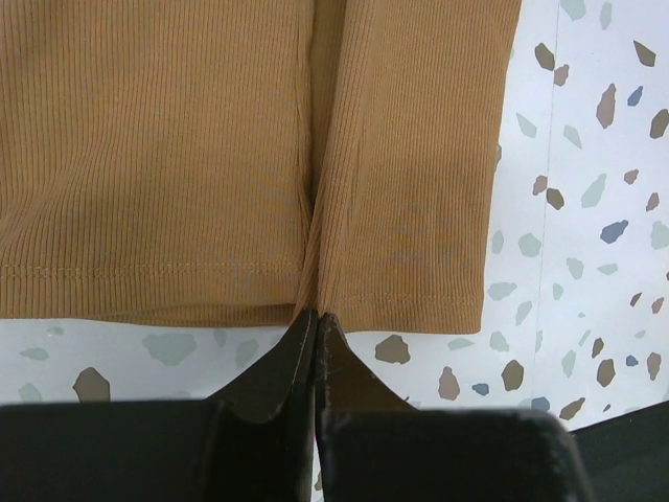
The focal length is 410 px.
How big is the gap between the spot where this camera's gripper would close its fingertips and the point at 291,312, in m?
0.024

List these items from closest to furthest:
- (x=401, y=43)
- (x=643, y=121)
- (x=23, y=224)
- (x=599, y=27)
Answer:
(x=23, y=224)
(x=401, y=43)
(x=599, y=27)
(x=643, y=121)

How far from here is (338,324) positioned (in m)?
0.131

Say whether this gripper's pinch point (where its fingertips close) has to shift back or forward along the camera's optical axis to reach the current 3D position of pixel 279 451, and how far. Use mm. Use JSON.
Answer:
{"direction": "back", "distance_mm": 98}

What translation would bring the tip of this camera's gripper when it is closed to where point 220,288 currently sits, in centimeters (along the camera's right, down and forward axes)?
(-3.7, -1.2, 0.3)

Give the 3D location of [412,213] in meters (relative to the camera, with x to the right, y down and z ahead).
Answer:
(0.030, -0.017, 0.170)

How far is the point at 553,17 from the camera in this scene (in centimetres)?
18.2

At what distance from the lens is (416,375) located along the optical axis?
20.3cm

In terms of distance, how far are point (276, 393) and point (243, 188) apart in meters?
0.094

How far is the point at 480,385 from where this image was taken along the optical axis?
0.712 feet

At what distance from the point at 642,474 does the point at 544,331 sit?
5.87 inches

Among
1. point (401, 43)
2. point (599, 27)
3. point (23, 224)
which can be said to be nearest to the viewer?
point (23, 224)

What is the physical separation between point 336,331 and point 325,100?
0.299 feet

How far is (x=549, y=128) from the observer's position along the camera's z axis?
0.195 metres

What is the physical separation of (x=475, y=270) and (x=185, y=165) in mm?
125

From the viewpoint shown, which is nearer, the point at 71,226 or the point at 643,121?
the point at 71,226

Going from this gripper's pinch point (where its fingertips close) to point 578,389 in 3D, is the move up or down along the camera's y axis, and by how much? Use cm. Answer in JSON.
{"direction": "down", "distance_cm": 5.6}

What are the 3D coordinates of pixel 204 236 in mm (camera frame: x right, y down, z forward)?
(-50, -6, 149)

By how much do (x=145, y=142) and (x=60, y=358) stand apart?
0.087m

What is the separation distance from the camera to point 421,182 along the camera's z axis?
16.8 cm

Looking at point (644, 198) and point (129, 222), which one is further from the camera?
point (644, 198)

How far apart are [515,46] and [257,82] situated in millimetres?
117

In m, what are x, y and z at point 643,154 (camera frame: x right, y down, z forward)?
(0.162, -0.054, 0.217)

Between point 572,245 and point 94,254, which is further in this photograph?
point 572,245

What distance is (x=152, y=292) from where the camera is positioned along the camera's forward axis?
0.144 m

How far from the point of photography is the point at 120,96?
138mm

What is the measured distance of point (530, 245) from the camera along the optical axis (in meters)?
0.207
